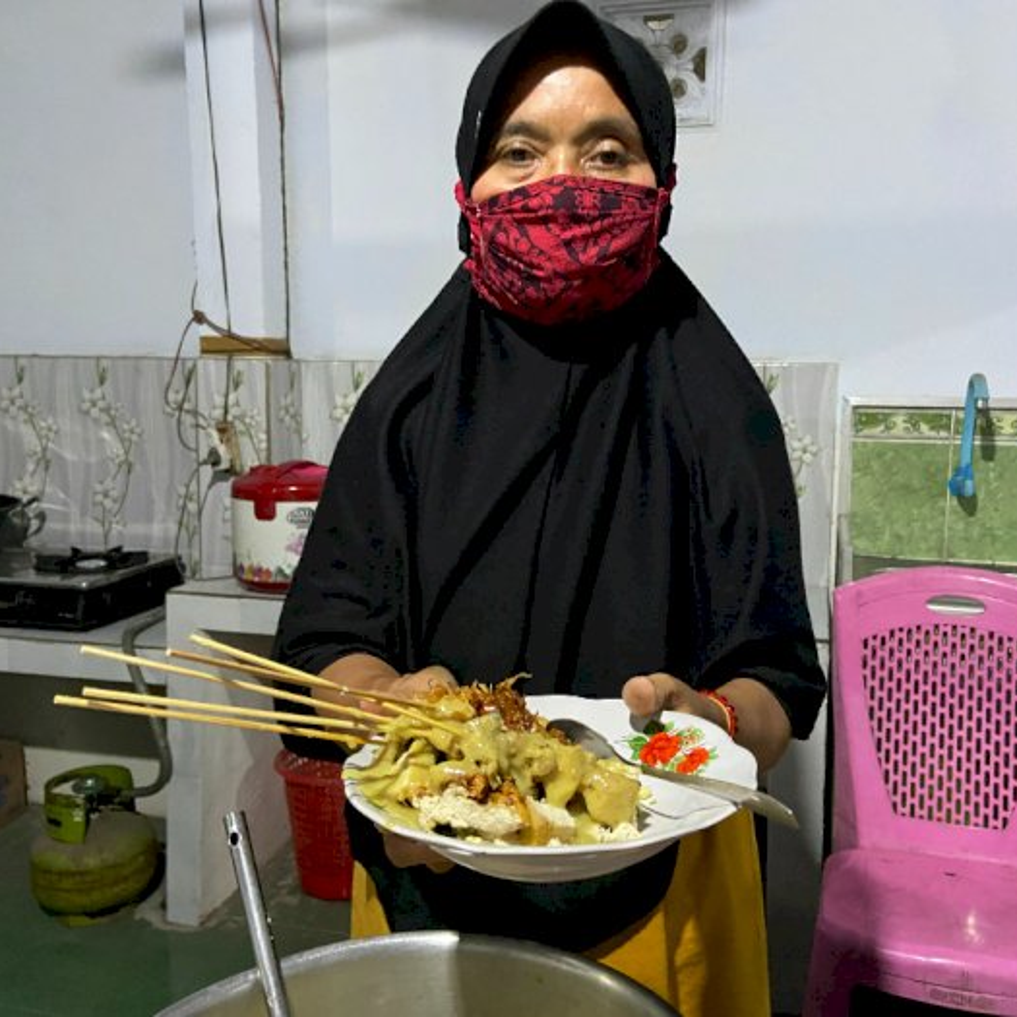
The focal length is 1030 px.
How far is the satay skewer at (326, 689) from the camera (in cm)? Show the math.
Edges: (181, 652), (447, 688)
True size ≈ 21.8 cm
Size in the image = √((447 - 181)² + (688 - 652)²) = 268 px
Distance from the camera = focal length · true size / size in the image = 1030 · 21.8 / 268 = 83.8 cm
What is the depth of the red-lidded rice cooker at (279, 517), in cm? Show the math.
Edges: (290, 460), (248, 588)
True size ≈ 30.2 cm
Size in the image = √((290 - 248)² + (588 - 460)²) = 135 px
Distance from the camera = focal length · true size / size in the image = 1030 · 30.2 / 135 = 230.4 cm
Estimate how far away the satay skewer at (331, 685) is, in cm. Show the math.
Edges: (169, 652), (431, 690)
True size ≈ 21.2 cm
Size in the image = √((431 - 169)² + (690 - 652)²) = 265 px
Distance from the camera = focal length · true size / size in the image = 1030 · 21.2 / 265 = 82.4 cm
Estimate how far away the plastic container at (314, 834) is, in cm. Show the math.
Edges: (306, 758), (327, 901)
True size ≈ 34.7 cm
Size in the image = √((327 - 306)² + (901 - 758)²) = 145 px
Distance from the camera = focal length · true size / size in the image = 1030 · 34.7 / 145 = 246.5 cm
